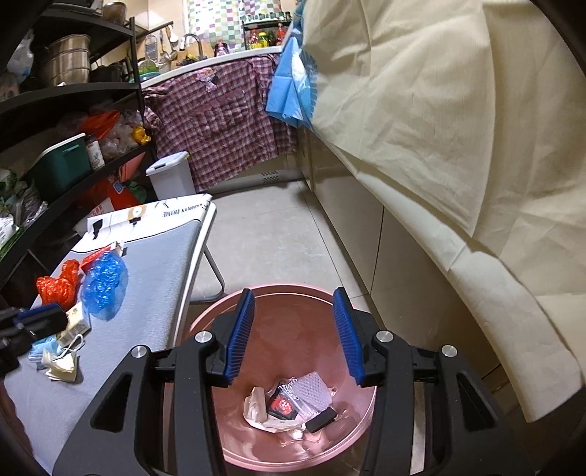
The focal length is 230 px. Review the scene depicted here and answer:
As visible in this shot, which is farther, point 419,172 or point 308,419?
point 308,419

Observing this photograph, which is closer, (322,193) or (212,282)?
(212,282)

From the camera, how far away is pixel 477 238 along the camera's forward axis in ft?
0.352

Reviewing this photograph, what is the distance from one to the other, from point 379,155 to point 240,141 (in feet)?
3.551

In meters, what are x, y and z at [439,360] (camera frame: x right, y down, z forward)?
(0.053, 0.044, 0.060)

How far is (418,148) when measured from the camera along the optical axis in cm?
15.3

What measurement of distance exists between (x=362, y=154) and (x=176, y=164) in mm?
969

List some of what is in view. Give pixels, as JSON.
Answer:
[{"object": "pink bin", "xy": [361, 432]}]

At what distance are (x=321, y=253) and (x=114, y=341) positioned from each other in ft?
2.258

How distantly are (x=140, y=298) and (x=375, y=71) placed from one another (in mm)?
428

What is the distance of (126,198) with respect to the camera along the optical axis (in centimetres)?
84.9

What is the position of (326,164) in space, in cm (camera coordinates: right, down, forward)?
(10.5, -23.9, 67.5)

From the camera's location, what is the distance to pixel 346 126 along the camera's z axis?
0.973 feet

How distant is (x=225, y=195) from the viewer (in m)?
1.307

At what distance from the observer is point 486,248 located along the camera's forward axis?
102 mm

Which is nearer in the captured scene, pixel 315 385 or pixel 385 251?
pixel 385 251

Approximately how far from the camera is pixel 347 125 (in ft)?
0.964

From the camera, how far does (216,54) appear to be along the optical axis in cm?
116.1
